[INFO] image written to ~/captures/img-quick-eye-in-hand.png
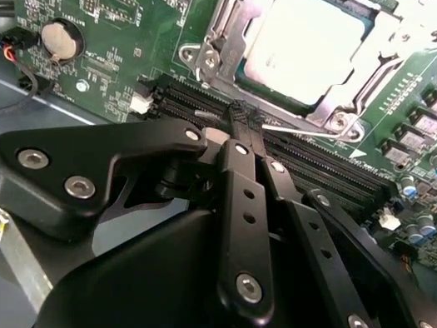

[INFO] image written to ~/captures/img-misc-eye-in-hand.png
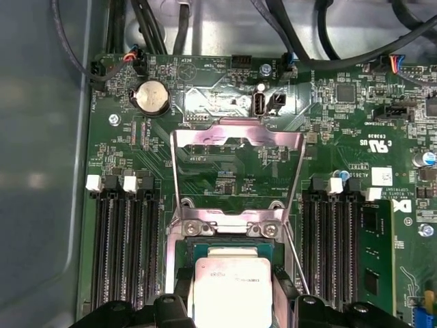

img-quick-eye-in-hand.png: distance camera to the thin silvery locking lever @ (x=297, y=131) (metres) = 0.169
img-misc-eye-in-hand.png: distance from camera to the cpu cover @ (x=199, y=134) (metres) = 0.118
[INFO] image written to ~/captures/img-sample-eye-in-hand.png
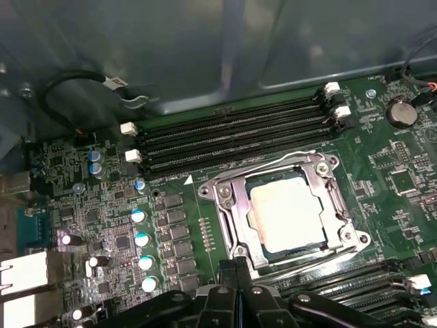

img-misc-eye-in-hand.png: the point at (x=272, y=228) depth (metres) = 0.160
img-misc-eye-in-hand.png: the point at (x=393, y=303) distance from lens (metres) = 0.130
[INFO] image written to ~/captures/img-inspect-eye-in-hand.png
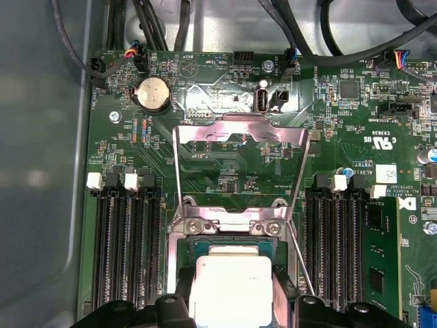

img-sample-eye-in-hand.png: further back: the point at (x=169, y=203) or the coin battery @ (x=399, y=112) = coin battery @ (x=399, y=112)
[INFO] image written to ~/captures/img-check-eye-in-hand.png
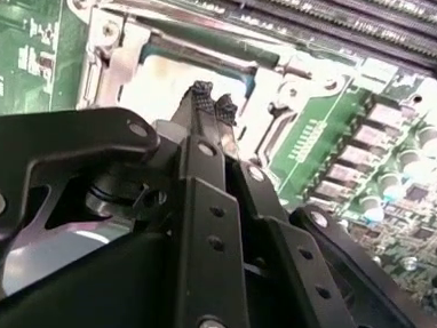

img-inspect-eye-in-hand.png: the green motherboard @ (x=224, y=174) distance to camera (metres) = 0.166
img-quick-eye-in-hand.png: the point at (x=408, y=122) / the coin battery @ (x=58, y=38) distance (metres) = 0.182
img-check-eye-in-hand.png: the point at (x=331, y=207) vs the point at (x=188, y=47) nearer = point at (x=188, y=47)
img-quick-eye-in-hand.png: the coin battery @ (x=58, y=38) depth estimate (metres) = 0.168
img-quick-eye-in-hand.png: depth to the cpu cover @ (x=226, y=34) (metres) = 0.147
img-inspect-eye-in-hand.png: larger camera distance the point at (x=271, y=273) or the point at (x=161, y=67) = point at (x=161, y=67)
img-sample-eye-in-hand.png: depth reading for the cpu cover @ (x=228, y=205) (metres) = 0.177
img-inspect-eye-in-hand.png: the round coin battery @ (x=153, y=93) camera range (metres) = 0.165
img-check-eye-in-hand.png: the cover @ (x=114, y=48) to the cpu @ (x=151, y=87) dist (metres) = 0.020
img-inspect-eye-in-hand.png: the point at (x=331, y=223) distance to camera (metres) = 0.161
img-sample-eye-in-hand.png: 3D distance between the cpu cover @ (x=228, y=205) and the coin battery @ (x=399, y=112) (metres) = 0.148
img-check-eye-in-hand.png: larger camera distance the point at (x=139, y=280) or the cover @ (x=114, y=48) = cover @ (x=114, y=48)
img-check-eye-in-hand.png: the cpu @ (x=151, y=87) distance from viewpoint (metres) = 0.167
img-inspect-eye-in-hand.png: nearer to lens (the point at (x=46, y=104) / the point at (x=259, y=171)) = point at (x=46, y=104)
